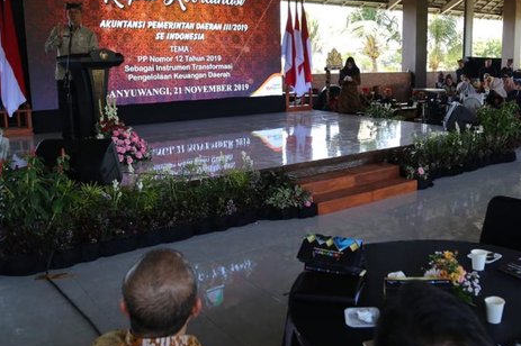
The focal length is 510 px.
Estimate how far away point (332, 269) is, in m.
2.074
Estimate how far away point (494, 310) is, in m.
1.771
